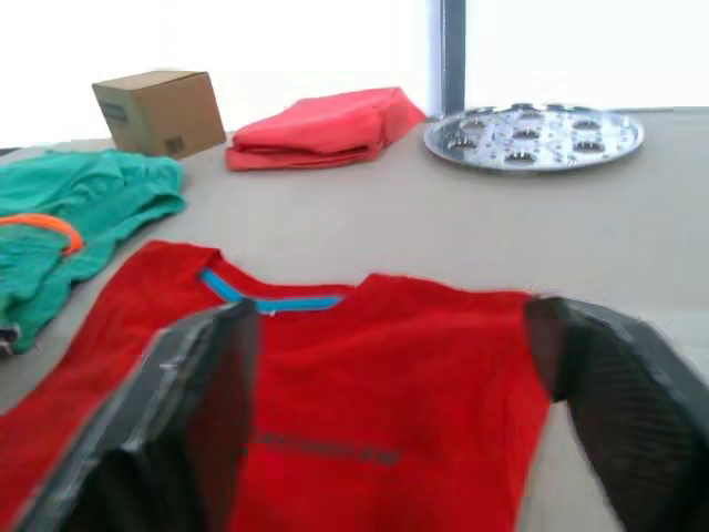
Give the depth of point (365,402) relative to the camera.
About 0.174 meters.
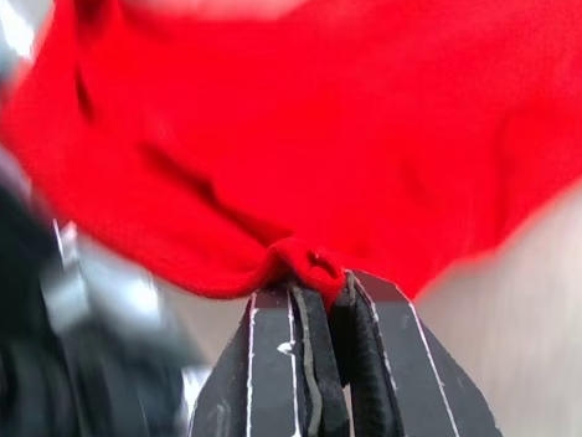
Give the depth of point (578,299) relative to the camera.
About 0.160 meters.
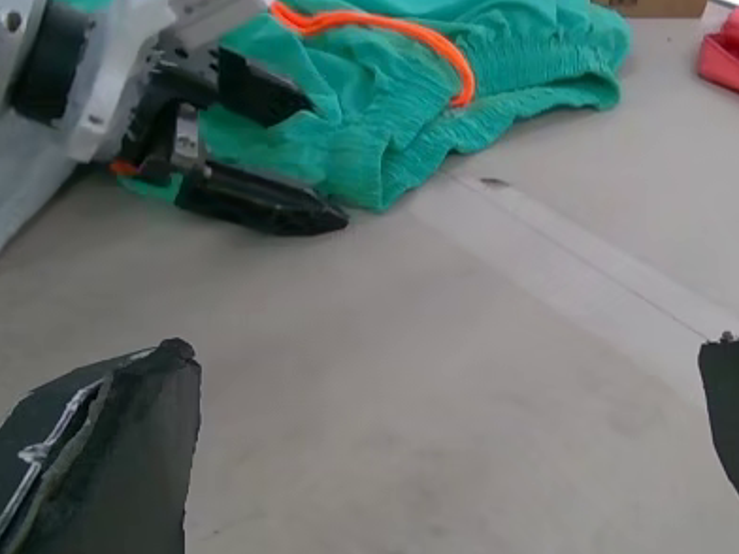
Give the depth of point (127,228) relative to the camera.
About 0.303 meters.
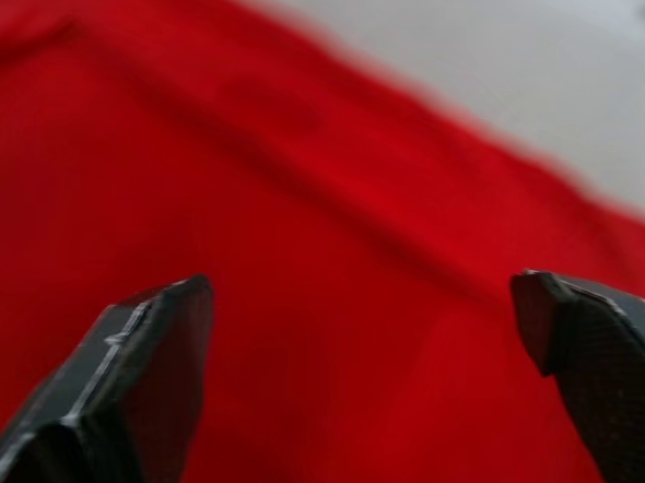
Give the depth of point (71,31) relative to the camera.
About 0.183 meters.
